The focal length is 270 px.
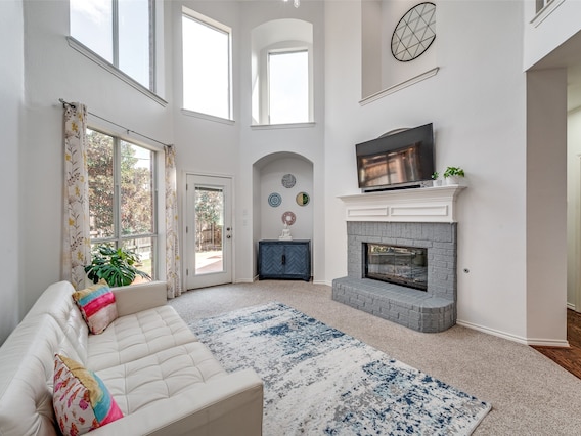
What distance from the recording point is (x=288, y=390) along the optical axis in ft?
6.25

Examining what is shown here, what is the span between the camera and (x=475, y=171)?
111 inches

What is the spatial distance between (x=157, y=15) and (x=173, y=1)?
463 millimetres

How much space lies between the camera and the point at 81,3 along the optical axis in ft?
9.36

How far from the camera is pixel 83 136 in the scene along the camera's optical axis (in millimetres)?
2685

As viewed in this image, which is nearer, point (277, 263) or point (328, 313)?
point (328, 313)

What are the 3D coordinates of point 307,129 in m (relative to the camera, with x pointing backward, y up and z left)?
(-4.87, 1.60, -0.32)

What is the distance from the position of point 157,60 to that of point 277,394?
15.4 ft

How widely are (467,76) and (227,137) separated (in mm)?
3694

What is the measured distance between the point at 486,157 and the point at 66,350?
369 cm

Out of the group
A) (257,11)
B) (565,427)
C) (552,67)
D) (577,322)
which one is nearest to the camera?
(565,427)

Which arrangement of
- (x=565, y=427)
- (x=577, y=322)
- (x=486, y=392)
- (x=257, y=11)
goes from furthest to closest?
(x=257, y=11), (x=577, y=322), (x=486, y=392), (x=565, y=427)

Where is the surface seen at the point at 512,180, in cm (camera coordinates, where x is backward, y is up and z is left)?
(-255, 36, -218)

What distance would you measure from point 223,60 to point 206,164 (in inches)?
80.0

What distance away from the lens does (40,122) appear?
2428mm

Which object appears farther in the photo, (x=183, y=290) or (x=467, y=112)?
(x=183, y=290)

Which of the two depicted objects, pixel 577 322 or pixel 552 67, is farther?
pixel 577 322

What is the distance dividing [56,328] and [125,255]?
173cm

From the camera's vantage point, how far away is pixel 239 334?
283cm

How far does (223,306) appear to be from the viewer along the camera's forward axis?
3707mm

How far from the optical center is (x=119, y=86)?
3267 millimetres

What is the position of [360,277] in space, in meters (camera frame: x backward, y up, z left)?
(-4.00, -0.90, -1.06)

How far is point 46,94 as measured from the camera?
2.46m
